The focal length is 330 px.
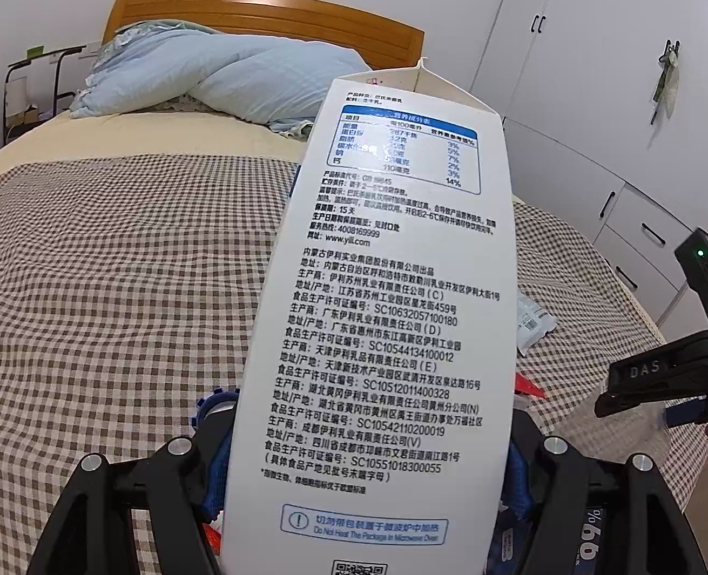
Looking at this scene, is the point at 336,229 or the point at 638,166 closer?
the point at 336,229

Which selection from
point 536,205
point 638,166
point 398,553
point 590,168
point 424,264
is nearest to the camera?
point 398,553

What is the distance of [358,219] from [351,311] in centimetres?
2.7

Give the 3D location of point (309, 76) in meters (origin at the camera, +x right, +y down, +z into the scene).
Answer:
(-0.140, -0.641, 0.862)

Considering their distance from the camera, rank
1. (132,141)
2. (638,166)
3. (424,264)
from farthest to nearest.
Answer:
(638,166) > (132,141) > (424,264)

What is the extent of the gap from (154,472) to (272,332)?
49 mm

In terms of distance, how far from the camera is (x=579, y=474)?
5.7cm

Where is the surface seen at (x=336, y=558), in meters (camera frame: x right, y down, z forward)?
(-0.005, 0.066, 0.062)

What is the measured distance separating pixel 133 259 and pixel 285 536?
362 millimetres

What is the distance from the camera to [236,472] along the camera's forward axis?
0.069 meters

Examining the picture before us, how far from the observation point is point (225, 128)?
87.1cm

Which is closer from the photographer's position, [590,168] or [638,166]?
[638,166]

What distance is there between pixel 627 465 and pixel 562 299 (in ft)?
1.728

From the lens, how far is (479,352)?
0.082 m

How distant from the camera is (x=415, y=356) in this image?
0.081m

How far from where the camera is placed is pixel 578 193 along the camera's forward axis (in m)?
1.163

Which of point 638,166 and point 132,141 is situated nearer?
point 132,141

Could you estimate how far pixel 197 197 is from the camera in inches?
18.41

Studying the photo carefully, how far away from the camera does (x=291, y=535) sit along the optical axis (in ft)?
0.208

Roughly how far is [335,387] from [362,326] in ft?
0.055

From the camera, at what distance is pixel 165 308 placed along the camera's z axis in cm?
28.1

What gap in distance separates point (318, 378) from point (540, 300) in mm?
503

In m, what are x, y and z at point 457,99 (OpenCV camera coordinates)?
(0.044, -0.081, 0.122)
